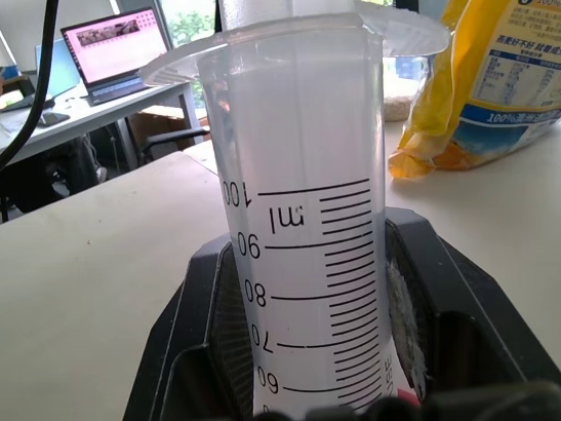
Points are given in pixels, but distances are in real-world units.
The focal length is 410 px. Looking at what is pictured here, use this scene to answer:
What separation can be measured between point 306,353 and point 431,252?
0.032 metres

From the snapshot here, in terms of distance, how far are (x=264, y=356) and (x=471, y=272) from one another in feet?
0.147

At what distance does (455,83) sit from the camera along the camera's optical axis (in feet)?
1.076

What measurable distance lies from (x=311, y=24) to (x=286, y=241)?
3.8cm

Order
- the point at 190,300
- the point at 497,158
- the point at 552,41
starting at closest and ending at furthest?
the point at 190,300 < the point at 552,41 < the point at 497,158

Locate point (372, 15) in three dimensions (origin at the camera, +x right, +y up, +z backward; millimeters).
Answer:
(16, 34, -72)

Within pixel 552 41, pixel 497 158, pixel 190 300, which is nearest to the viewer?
pixel 190 300

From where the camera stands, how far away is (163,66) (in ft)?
0.263

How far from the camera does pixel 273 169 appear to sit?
74mm

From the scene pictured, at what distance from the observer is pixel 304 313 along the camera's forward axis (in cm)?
7.9

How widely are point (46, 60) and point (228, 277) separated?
192mm

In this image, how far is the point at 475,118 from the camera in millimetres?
344

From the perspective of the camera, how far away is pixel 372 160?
0.078m

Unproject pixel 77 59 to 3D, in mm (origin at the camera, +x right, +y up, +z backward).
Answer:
(-677, 504, -1333)

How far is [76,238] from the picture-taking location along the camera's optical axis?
1.257 ft

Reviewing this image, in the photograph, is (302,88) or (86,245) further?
(86,245)

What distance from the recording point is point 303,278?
77 mm

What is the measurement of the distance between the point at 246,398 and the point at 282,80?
5.8 cm

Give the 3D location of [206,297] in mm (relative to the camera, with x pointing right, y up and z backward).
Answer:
(-13, -15, -71)

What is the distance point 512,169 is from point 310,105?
1.305ft

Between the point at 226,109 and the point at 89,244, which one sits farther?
the point at 89,244

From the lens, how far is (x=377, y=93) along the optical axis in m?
0.078

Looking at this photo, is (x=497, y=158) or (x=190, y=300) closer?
(x=190, y=300)
